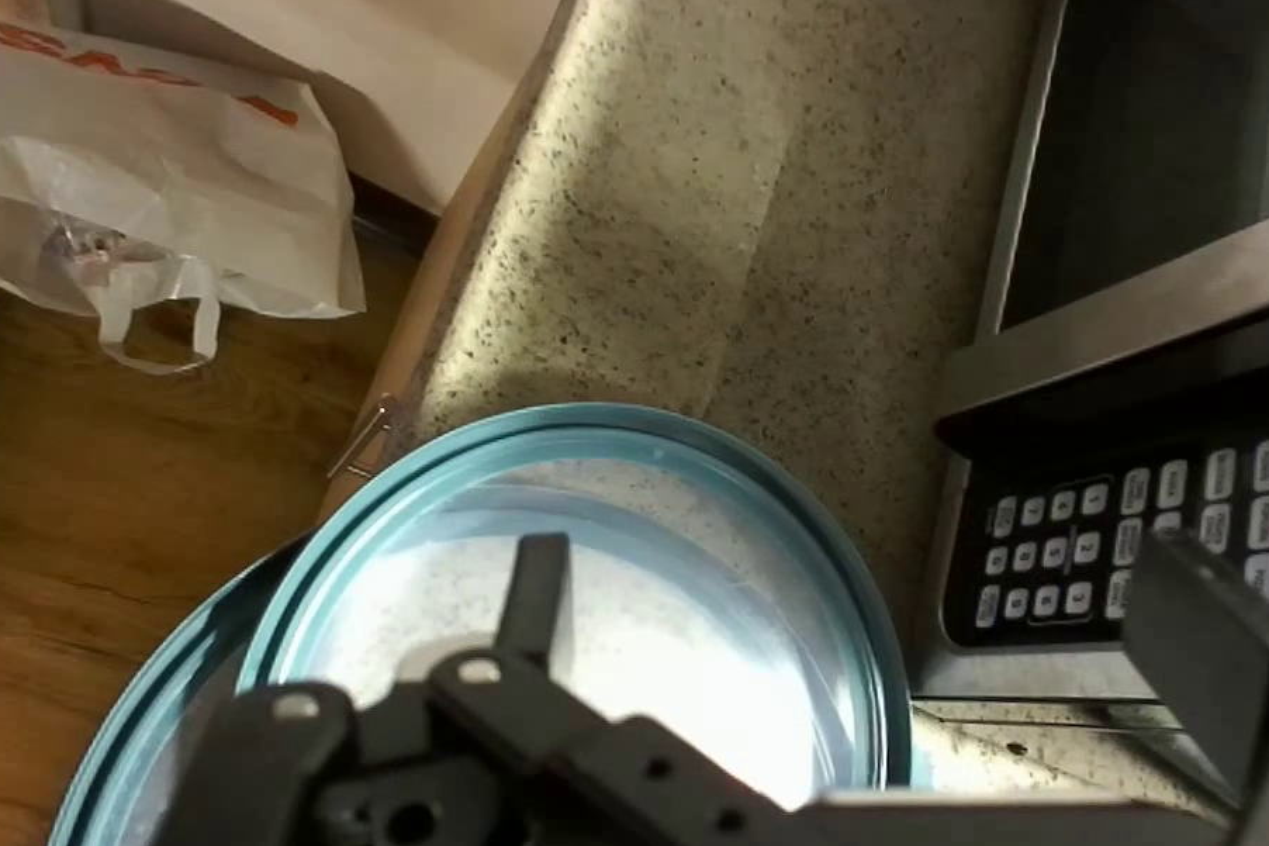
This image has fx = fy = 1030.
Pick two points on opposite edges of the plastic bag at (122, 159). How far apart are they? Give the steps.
Actual size ~ 26.3 cm
Endpoints: (86, 316), (149, 46)
Apparent size = sqrt((149 - 86)**2 + (316 - 46)**2) = 277 px
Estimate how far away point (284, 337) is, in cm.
121.5
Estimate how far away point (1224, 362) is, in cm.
31.9
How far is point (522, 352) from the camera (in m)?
0.424
